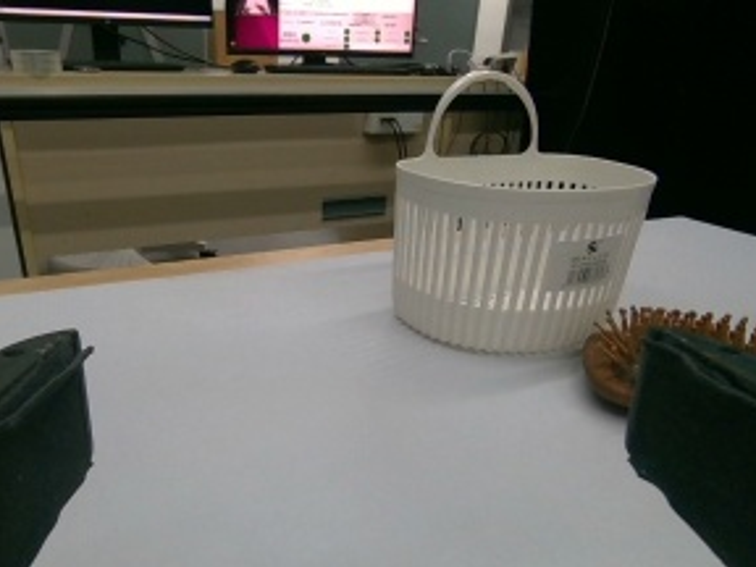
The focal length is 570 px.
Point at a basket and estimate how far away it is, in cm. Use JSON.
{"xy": [513, 258], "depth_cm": 31.3}
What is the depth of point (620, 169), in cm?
37.4
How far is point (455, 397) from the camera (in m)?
0.300
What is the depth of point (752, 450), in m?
0.067
